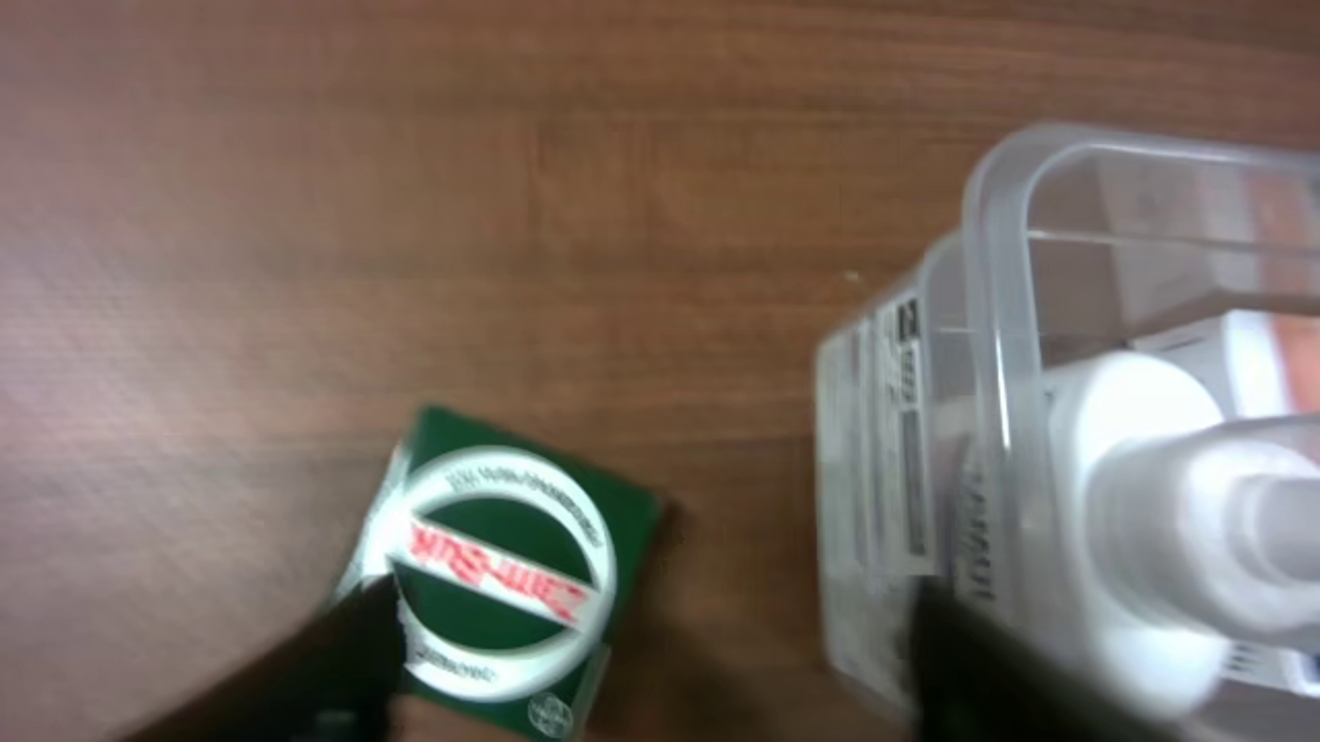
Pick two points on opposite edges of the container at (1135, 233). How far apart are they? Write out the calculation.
Physical size ~ 14.7 cm
Opposite edges: (844, 679), (1191, 142)
Apparent size = sqrt((1191 - 844)**2 + (679 - 142)**2) = 639 px
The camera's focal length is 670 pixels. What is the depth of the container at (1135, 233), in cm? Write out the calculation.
Distance = focal length * physical size / apparent size = 670 * 14.7 / 639 = 15.4 cm
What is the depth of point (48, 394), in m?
0.170
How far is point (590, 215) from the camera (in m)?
0.208
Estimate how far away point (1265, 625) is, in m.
0.087
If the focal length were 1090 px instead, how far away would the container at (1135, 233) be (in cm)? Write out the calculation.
Distance = focal length * physical size / apparent size = 1090 * 14.7 / 639 = 25.1 cm
